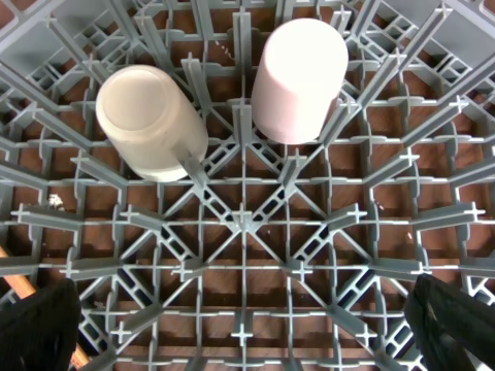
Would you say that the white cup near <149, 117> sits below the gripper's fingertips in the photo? no
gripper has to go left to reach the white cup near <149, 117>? yes
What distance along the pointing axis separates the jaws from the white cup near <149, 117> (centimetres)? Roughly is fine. approximately 14cm
